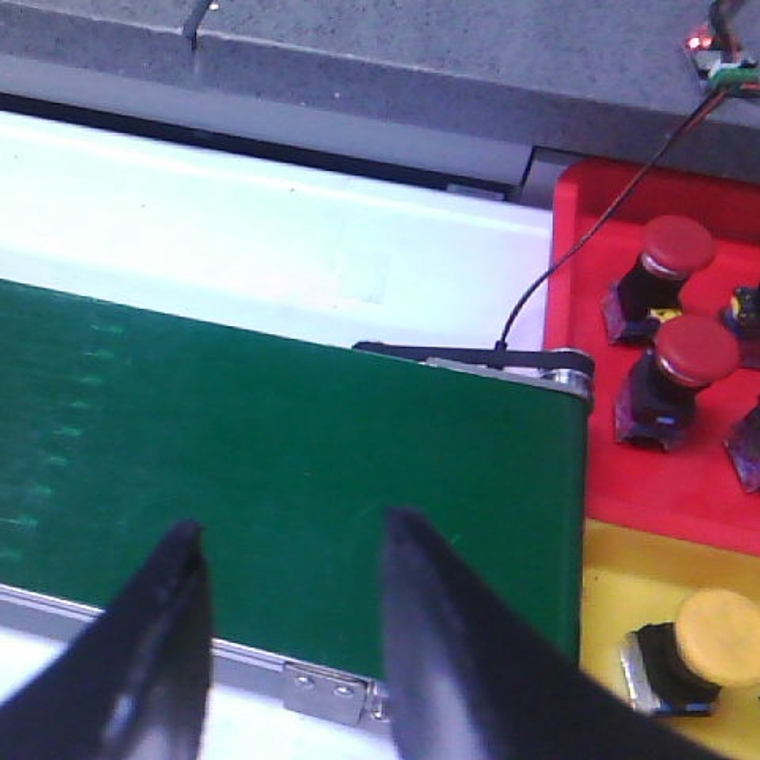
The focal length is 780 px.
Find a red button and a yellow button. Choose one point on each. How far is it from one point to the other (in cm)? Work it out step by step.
Red button: pixel (697, 349), depth ≈ 36.9 cm
Yellow button: pixel (725, 637), depth ≈ 29.7 cm
Gap across the image ≈ 11.3 cm
Depth gap = 36.9 - 29.7 = 7.2 cm
Distance = √(gap across the image² + depth gap²) = √(11.3² + 7.2²) = 13.4 cm
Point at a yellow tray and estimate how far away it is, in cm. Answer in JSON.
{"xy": [637, 573], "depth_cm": 38.4}
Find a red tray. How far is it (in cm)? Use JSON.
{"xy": [683, 494], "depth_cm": 40.9}
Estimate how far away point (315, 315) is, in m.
0.478
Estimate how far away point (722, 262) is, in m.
0.498
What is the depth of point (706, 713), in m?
0.328
